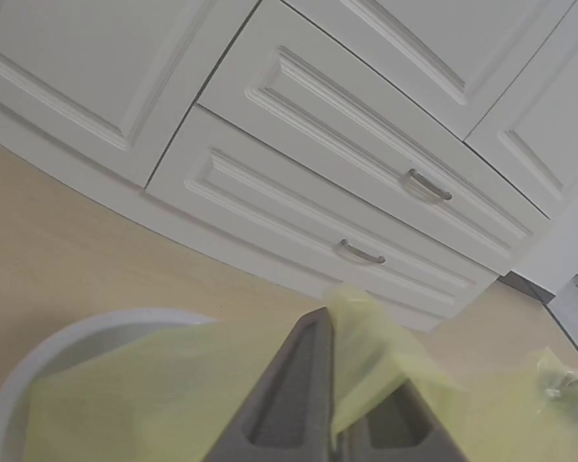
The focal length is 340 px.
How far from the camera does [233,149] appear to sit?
0.50 metres

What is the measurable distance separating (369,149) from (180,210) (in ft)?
1.09

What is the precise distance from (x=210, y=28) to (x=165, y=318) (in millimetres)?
351

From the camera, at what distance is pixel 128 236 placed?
568 millimetres

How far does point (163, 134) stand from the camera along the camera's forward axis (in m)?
0.48

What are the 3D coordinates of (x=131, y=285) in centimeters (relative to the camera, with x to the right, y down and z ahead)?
(-23.9, 9.0, 51.0)

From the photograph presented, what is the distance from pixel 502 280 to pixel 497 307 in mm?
414

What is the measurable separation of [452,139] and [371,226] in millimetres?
214

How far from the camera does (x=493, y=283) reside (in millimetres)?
1631

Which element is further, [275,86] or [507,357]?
[507,357]

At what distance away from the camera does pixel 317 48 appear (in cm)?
40.4

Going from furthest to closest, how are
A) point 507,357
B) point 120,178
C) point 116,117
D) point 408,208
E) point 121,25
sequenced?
point 507,357 → point 408,208 → point 120,178 → point 116,117 → point 121,25

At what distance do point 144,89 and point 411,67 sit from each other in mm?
389

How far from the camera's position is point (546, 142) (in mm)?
531

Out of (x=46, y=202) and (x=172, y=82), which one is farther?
(x=46, y=202)

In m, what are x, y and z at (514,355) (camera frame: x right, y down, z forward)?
(0.829, 0.520, 1.130)

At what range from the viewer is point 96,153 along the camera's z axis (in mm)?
494

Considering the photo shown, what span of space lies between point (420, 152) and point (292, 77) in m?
0.25

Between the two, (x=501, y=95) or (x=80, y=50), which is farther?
(x=501, y=95)

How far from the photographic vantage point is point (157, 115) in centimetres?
46.0

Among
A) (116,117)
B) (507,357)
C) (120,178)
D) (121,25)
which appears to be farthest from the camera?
(507,357)

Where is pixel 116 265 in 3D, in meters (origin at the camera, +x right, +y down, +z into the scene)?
(-0.268, 0.062, 0.516)

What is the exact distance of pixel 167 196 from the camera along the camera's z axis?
551 mm
